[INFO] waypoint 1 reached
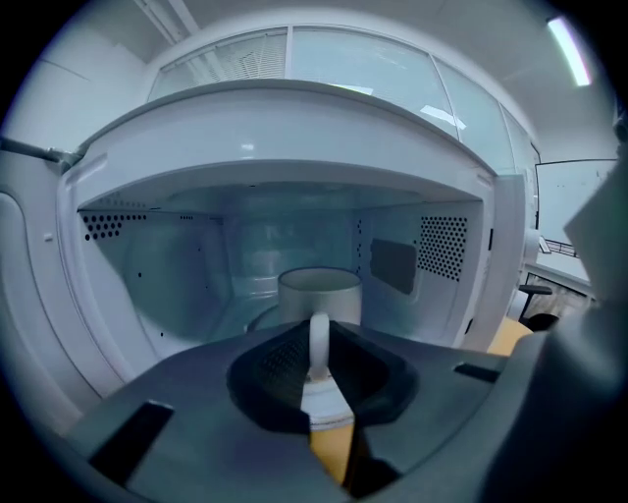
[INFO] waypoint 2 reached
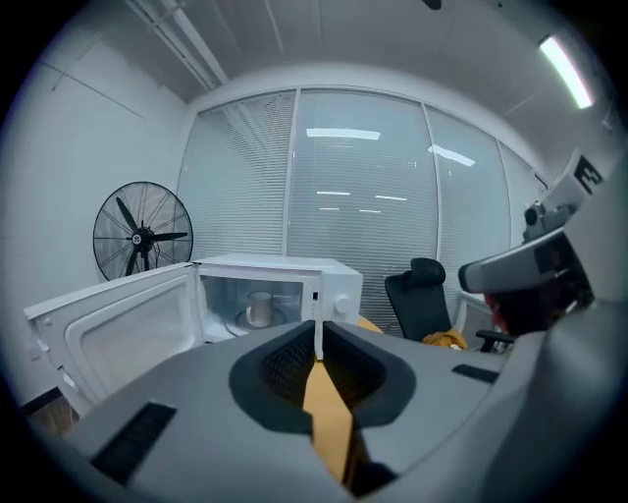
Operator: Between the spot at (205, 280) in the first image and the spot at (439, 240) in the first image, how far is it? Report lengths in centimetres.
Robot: 32.4 cm
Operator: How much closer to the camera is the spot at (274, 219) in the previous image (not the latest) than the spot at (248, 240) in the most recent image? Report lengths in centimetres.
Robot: 67.5 cm
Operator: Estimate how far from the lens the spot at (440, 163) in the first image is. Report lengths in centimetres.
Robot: 6.1 cm
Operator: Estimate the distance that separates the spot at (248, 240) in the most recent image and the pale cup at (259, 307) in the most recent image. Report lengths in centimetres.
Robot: 68.7 cm
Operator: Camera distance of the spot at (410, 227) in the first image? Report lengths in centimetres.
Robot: 17.7 cm
